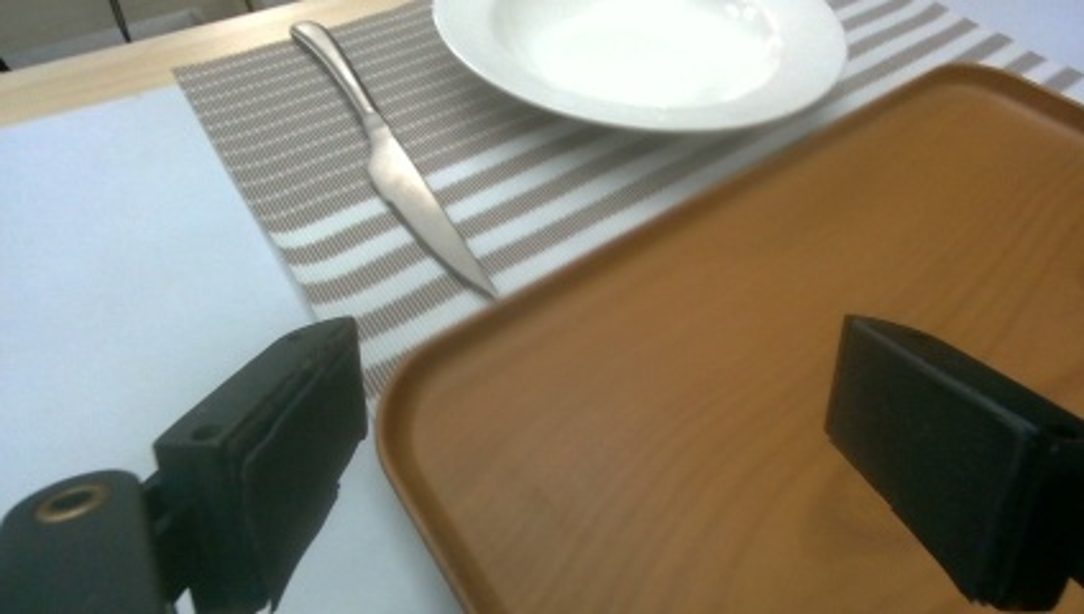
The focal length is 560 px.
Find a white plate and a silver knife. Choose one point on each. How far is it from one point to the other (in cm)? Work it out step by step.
White plate: at (653, 65), depth ~ 30.4 cm
Silver knife: at (400, 185), depth ~ 24.6 cm
Gap across the image ~ 14.7 cm
Depth gap = 30.4 - 24.6 = 5.8 cm
Total distance = sqrt(gap across the image**2 + depth gap**2) = sqrt(14.7**2 + 5.8**2) = 15.8 cm
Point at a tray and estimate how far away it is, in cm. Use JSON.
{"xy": [619, 472], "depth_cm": 17.2}
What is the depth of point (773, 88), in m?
0.262
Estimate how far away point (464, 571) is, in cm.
15.1
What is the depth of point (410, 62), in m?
0.308
